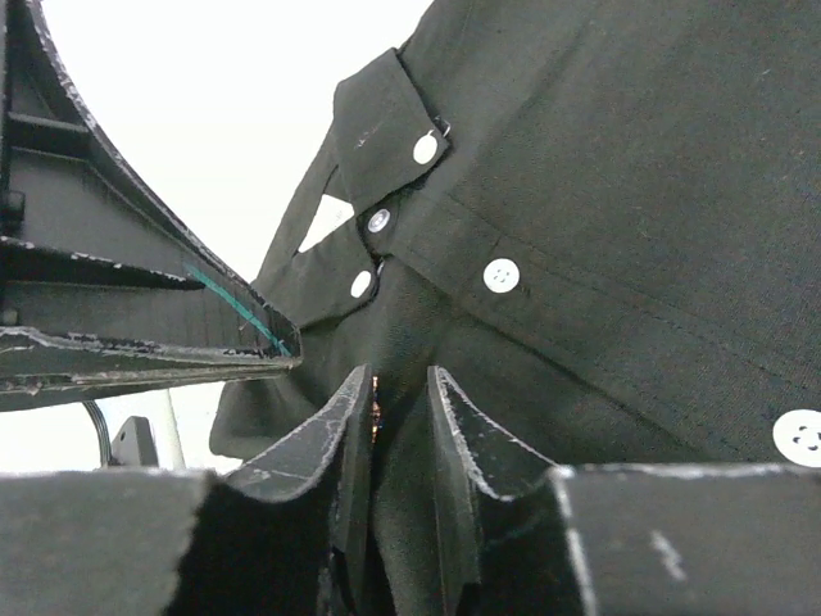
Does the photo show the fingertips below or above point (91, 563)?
In the photo, the fingertips are above point (91, 563).

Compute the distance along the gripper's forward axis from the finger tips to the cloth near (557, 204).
That'd be 45 mm.

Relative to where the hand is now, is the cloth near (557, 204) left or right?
Right, judging by the image.

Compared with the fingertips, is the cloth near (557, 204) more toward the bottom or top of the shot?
The cloth near (557, 204) is closer to the top edge than the fingertips.

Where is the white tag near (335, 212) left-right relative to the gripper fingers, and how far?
Something like 31 mm to the left.

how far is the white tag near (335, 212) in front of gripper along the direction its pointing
Close to 105 mm.

